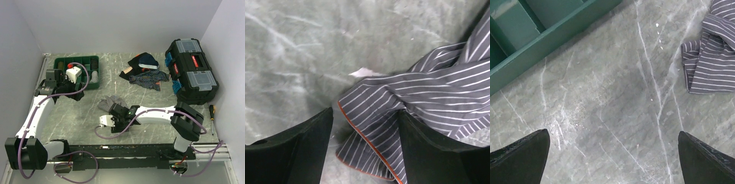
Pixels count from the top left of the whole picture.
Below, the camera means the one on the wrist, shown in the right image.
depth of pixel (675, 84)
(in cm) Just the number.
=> 30.2
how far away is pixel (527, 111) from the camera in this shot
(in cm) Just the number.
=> 30.4
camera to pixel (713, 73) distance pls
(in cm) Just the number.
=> 26.8
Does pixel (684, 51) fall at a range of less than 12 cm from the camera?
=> no
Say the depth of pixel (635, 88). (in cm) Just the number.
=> 30.3
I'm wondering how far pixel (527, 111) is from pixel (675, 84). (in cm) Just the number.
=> 19.4
